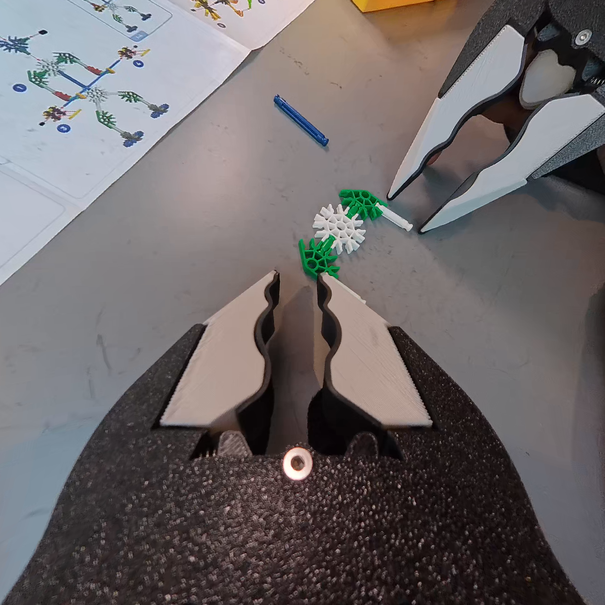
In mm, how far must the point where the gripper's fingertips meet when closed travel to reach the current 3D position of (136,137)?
146

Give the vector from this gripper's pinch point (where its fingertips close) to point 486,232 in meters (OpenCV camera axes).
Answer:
(0.161, -0.047, 0.069)

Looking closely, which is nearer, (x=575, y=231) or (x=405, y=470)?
(x=405, y=470)

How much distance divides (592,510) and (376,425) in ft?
0.745

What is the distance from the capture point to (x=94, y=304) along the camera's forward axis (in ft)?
0.441

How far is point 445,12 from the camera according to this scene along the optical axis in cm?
31.7

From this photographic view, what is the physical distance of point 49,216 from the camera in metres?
0.141

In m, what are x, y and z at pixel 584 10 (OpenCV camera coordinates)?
(0.137, -0.142, 0.123)

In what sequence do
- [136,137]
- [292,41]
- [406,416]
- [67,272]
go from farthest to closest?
[292,41] → [136,137] → [67,272] → [406,416]

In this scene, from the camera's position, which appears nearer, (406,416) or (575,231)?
(406,416)

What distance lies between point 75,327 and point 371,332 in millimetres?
146

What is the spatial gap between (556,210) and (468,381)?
8.58 inches

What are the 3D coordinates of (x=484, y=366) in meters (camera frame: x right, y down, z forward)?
(0.129, 0.045, 0.180)

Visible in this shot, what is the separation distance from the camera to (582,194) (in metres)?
0.273

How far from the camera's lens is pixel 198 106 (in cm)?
18.8

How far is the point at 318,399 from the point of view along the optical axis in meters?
0.148

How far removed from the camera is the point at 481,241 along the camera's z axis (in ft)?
0.711

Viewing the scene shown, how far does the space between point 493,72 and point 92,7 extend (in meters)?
0.285

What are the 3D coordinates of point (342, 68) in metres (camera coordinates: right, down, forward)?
(0.038, -0.221, 0.240)

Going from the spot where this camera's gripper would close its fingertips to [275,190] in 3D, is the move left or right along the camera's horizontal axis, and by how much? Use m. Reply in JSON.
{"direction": "left", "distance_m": 0.019}

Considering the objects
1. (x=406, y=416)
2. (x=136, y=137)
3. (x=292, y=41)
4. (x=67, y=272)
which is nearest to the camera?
(x=406, y=416)

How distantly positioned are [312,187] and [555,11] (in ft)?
0.485

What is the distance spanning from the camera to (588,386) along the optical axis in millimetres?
197

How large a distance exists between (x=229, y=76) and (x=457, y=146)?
0.710 feet

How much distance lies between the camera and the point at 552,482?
16.6 centimetres

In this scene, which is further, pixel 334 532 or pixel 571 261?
pixel 571 261

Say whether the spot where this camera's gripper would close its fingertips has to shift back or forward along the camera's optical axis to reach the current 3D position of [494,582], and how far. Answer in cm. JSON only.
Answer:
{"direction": "back", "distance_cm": 11.4}
